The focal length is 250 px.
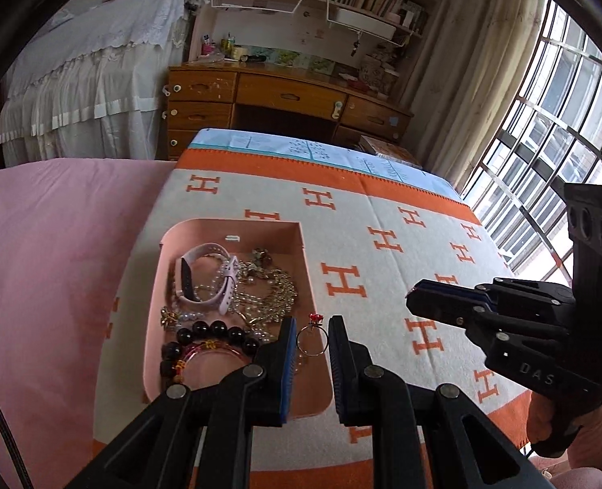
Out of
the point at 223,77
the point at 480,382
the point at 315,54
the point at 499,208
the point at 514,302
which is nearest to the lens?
the point at 514,302

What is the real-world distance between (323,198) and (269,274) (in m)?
0.179

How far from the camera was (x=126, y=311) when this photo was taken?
186mm

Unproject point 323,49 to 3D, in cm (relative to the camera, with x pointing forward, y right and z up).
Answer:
(119.0, 12.8, 121.1)

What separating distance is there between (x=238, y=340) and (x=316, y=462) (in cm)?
12.1

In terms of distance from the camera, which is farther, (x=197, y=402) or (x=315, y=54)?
(x=315, y=54)

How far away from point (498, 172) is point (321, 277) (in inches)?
39.73

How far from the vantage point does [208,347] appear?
181 mm

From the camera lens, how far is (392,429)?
4.7cm

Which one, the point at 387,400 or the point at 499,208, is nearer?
the point at 387,400

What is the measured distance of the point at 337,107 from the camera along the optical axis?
1007 millimetres

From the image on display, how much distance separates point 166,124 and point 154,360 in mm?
1347

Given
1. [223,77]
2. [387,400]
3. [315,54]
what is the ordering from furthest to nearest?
1. [315,54]
2. [223,77]
3. [387,400]

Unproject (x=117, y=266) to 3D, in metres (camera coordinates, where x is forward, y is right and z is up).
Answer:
(0.346, -0.321, -0.032)

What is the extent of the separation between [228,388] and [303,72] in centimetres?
147.5

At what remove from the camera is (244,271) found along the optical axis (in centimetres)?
23.6

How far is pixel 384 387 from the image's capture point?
6.5 centimetres

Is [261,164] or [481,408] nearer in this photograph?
[481,408]

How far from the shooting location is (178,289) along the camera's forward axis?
19.1 cm

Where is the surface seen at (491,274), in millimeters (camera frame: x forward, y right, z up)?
(363, 354, -48)

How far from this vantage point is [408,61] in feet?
3.395

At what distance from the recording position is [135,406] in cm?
13.3

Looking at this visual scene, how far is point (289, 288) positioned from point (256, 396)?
16.9 centimetres
